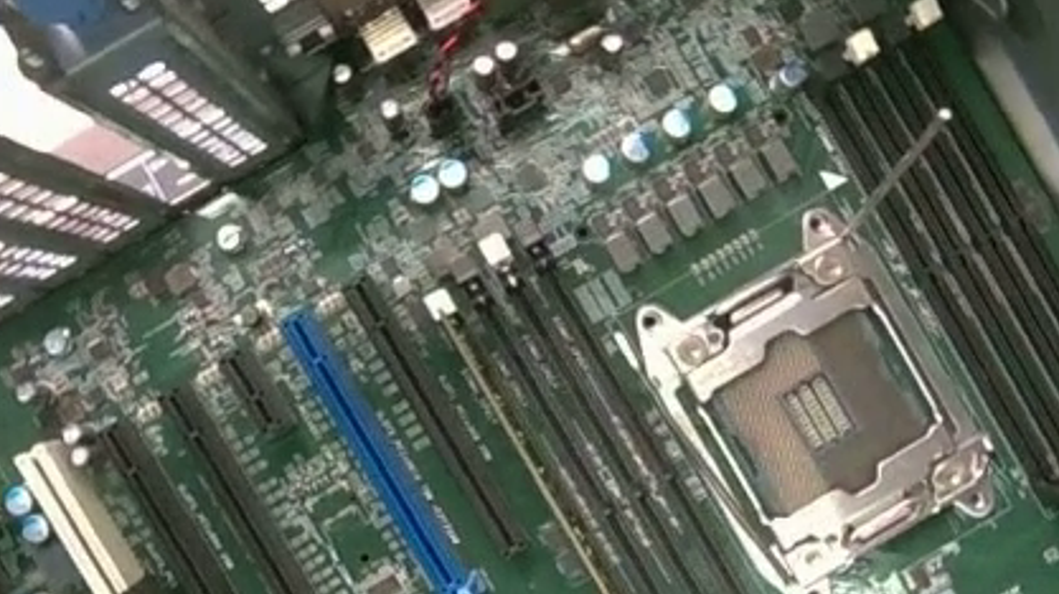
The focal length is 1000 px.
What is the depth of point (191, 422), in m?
0.28
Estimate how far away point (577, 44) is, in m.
0.29
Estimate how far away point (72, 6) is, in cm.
17.3
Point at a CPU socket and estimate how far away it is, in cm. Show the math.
Location: (824, 425)
Opposite edges: (746, 287), (890, 538)
Size in pixels = √((890 - 746)² + (538 - 287)²) = 289 px
True size ≈ 8.4 cm
Distance = focal length × true size / size in pixels = 1000 × 8.4 / 289 = 29.1 cm
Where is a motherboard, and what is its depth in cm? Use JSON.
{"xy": [684, 323], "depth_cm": 28.9}
